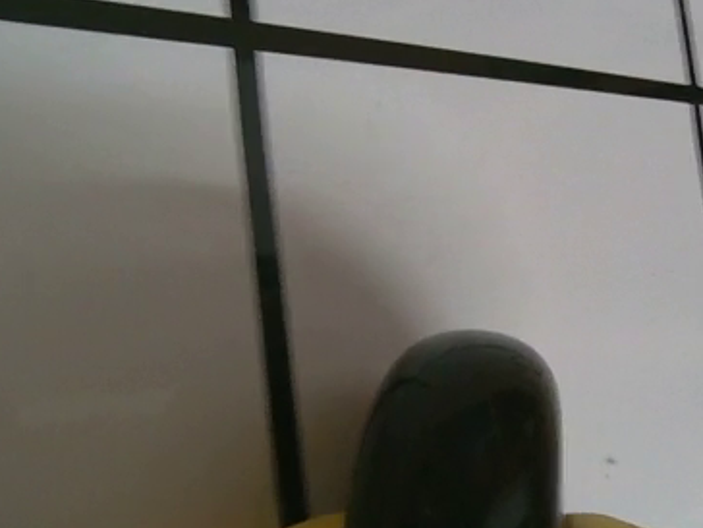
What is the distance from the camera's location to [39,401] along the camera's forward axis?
0.09 metres

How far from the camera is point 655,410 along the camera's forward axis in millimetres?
135

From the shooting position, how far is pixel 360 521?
0.07 metres

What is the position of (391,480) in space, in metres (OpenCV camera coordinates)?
(0.004, 0.019, 0.068)

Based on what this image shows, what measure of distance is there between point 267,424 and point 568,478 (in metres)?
0.05

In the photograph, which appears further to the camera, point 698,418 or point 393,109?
point 698,418

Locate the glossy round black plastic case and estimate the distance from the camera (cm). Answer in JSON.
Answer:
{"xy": [447, 432], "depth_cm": 6.9}

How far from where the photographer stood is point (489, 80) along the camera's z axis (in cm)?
12.5

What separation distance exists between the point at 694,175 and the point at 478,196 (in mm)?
59

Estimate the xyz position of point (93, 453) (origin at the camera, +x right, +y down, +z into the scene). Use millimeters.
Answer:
(-28, 21, 88)

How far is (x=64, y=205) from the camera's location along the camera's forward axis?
0.297 ft

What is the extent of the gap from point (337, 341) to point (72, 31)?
4.9 cm

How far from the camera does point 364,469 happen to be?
7.2 centimetres

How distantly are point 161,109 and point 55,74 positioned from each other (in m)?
0.01

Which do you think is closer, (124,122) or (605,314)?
(124,122)

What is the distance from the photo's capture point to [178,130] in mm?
98

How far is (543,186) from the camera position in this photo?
0.419 feet

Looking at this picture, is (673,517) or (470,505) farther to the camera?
(673,517)
